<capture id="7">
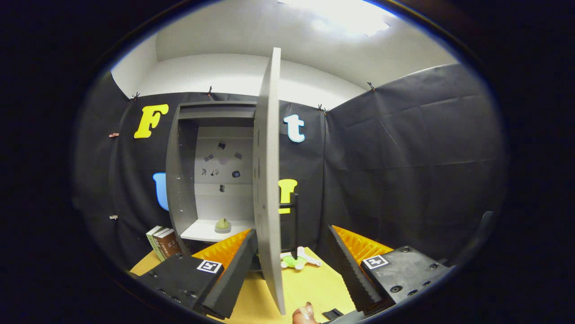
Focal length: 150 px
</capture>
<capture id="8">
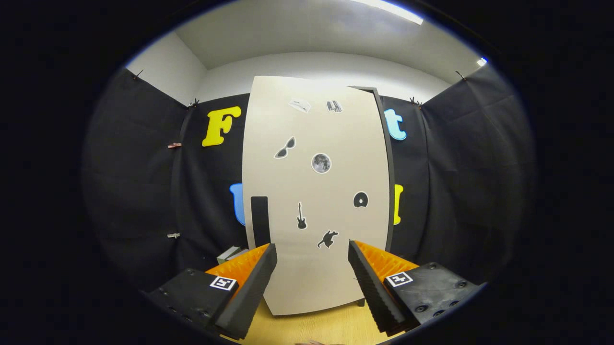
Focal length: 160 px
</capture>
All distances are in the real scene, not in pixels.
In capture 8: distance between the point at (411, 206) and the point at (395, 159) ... 36.5 centimetres
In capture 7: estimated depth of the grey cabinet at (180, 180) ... 50.4 centimetres
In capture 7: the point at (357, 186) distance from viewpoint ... 92.8 centimetres
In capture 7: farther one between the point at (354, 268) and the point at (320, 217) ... the point at (320, 217)
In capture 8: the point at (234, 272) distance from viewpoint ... 8.6 centimetres
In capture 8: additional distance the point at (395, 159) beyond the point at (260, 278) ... 75.7 centimetres
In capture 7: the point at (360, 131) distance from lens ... 91.0 centimetres
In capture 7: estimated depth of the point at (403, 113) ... 58.1 centimetres
